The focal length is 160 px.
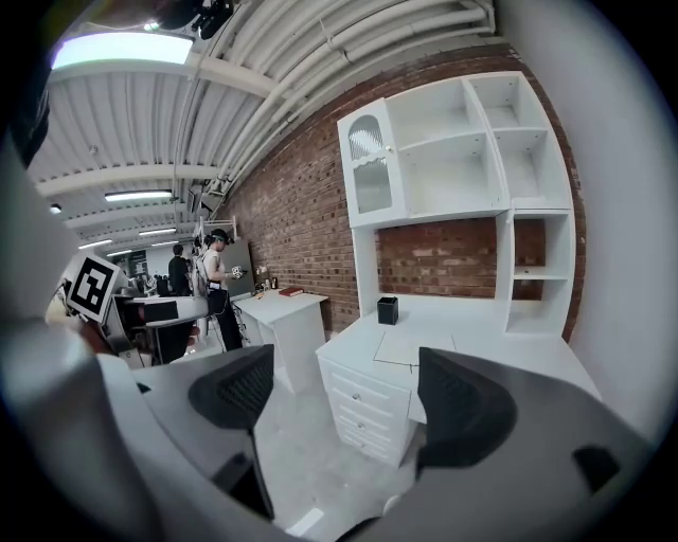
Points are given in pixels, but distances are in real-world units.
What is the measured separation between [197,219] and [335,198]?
3.84m

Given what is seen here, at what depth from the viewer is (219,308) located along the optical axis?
1.27 m

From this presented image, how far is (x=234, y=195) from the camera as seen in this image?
8.542 feet

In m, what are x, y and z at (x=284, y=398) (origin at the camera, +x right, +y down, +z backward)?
(-0.497, 1.095, -1.122)

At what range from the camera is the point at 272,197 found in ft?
5.90

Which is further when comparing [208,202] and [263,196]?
[208,202]

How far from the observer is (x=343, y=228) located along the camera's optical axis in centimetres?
125.2

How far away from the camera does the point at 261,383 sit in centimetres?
6.8

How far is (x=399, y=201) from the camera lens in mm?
645

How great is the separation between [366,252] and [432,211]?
1.460 ft

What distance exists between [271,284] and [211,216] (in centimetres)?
282.3

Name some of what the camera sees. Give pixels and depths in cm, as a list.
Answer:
- notebook [415,346]: 57.1 cm

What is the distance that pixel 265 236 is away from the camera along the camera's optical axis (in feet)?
6.71

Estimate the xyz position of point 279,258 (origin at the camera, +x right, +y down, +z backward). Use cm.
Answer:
(-78.6, -15.4, -191.8)

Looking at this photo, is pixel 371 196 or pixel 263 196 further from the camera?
pixel 263 196

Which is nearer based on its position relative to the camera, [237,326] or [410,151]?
[410,151]

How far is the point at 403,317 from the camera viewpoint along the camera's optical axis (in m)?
0.84

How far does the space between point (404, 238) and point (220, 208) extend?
4.37 metres
